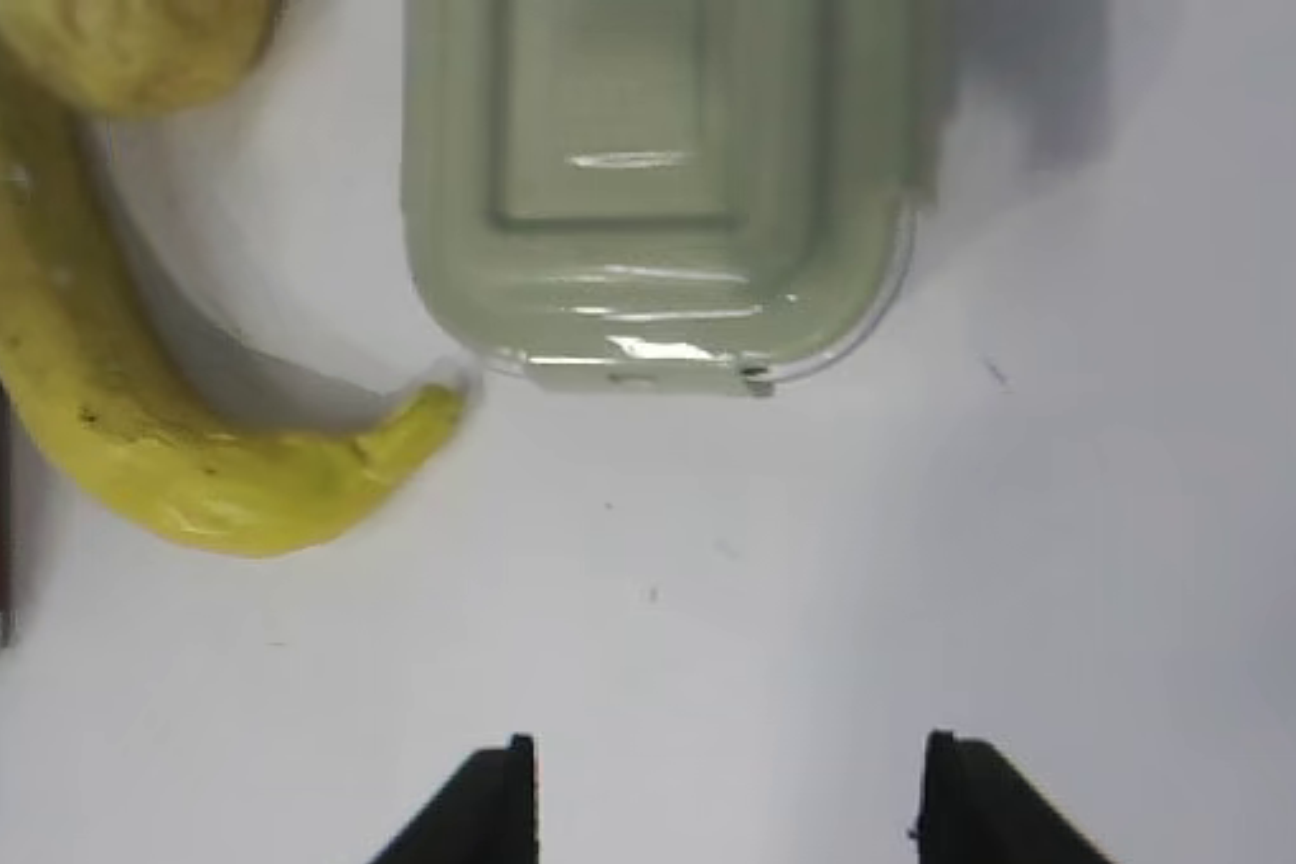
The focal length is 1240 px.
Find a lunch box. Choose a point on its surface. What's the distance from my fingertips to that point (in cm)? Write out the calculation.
Where the fingertips would meet: pixel (720, 825), depth ≈ 12.1 cm
Lunch box: pixel (656, 179), depth ≈ 22.6 cm
Ahead = object depth - fingertip depth = 22.6 - 12.1 = 10.5 cm
Right of the fingertips ≈ -1.2 cm
Down from the fingertips ≈ -9.5 cm
Total distance = sqrt(ahead^2 + right^2 + down^2) = sqrt(10.5^2 + (-1.2)^2 + (-9.5)^2) = 14.2 cm
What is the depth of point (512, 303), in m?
0.237
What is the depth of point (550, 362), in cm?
23.9
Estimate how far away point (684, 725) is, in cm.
29.4
